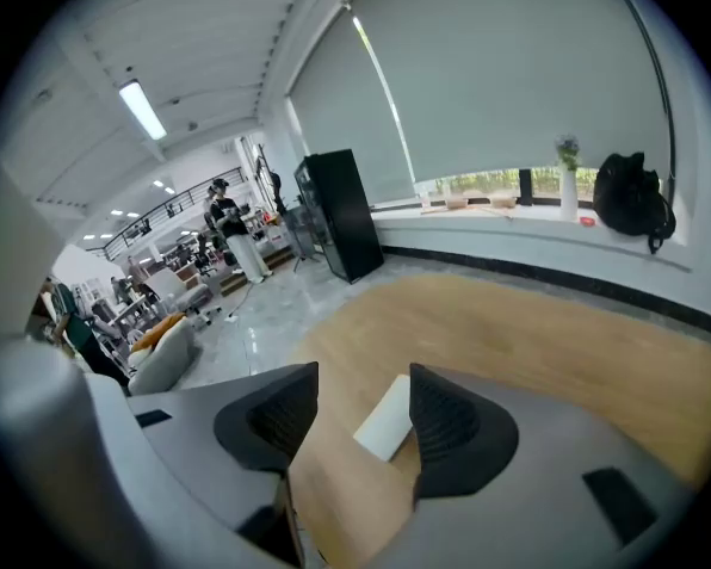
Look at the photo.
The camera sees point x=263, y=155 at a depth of 179 centimetres.
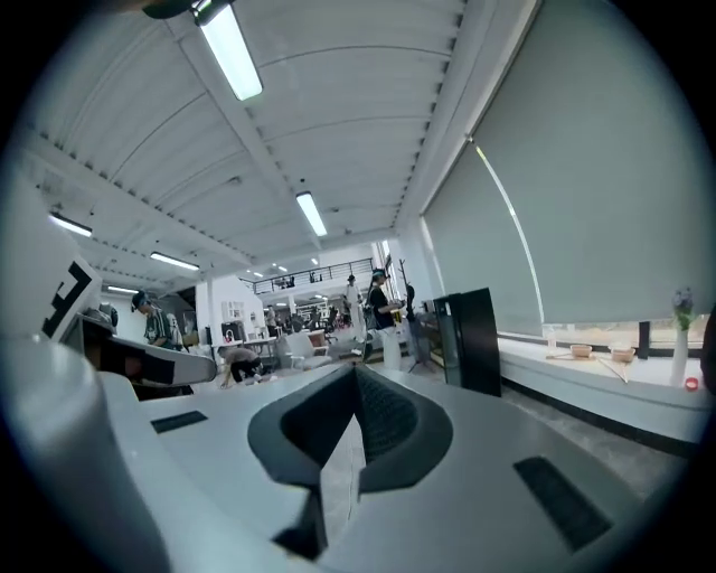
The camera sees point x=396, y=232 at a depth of 395 centimetres.
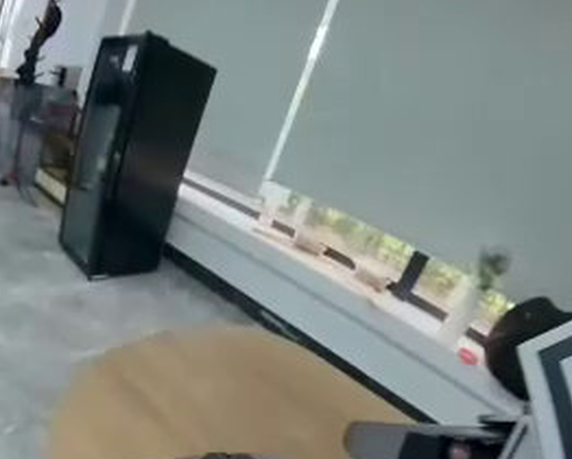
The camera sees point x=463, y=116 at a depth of 131 centimetres.
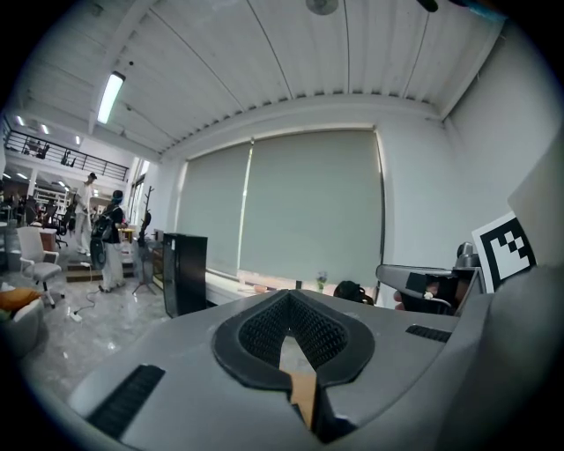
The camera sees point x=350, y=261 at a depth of 129 centimetres.
